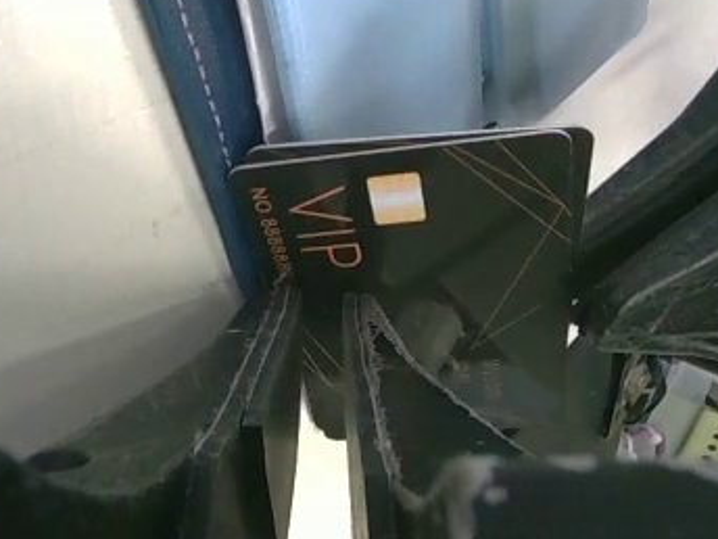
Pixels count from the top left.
From where the picture was taken, the spot at pixel [299, 502] is about 19.6 cm away.
For the spot at pixel [458, 258] versus the spot at pixel [516, 76], closer to the camera is the spot at pixel [458, 258].
In the real scene, the spot at pixel [706, 243] and the spot at pixel [458, 258] are separated by 4.7 cm, point to point.
